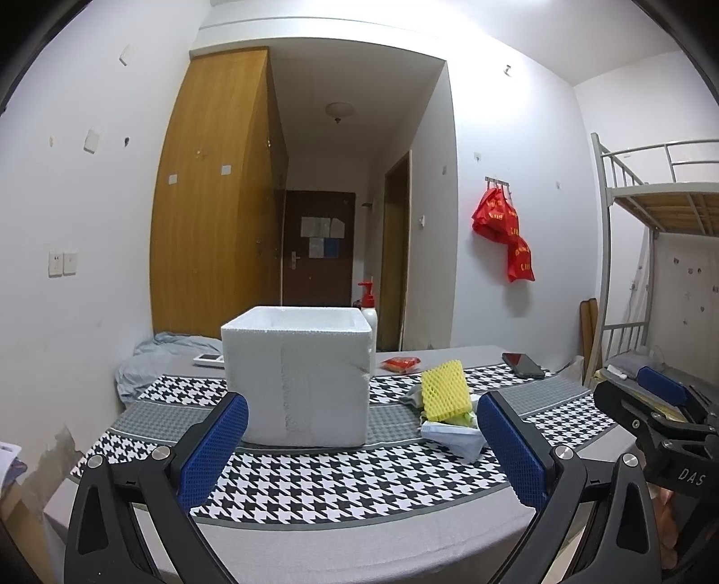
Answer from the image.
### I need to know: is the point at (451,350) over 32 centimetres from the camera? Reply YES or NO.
YES.

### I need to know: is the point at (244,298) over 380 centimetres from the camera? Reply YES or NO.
NO.

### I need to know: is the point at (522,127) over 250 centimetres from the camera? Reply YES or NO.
NO.

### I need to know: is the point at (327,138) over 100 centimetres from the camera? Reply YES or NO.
YES.

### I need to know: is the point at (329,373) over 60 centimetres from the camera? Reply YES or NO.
NO.

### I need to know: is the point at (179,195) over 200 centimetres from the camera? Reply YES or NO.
NO.

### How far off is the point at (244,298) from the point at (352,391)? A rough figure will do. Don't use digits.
One hundred fifty-six centimetres.

